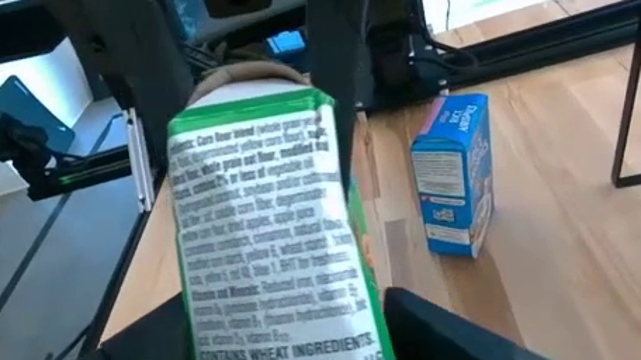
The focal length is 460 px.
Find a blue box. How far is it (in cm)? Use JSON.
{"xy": [450, 148], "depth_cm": 33.4}
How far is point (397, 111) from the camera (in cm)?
61.2
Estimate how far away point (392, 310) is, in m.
0.099
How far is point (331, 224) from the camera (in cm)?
8.1
